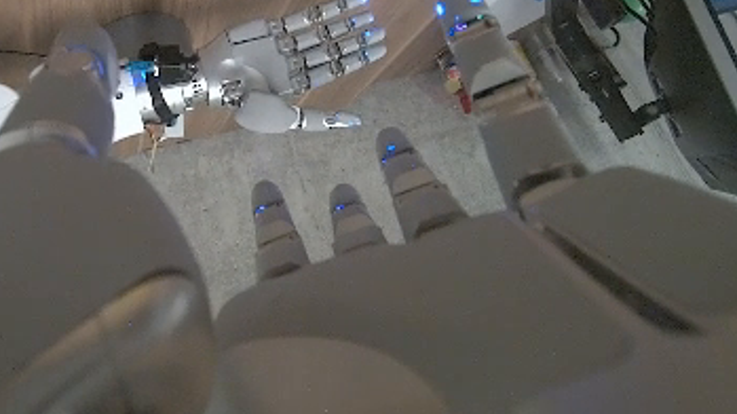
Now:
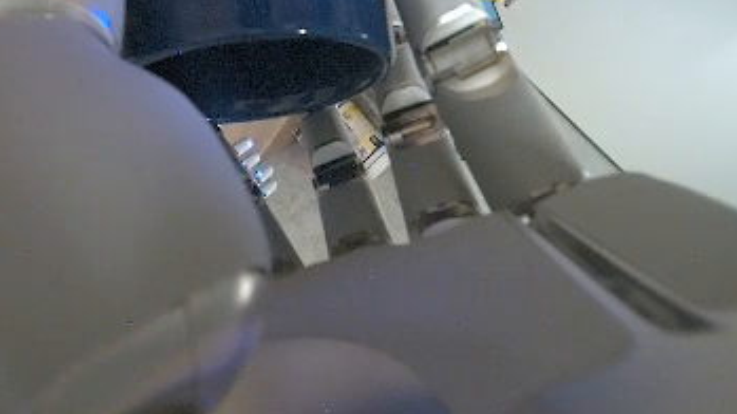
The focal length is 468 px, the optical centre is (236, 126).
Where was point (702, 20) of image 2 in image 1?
out of view
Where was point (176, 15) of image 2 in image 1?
moved
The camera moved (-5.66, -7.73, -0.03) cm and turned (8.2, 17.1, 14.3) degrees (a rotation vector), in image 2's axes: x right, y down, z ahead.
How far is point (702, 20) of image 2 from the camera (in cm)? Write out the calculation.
Same point in image 1: out of view, so can't triangulate
Depth ≈ 175.2 cm
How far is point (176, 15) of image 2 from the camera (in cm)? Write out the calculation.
Same point in image 1: it moved, so can't triangulate
Depth ≈ 10.2 cm
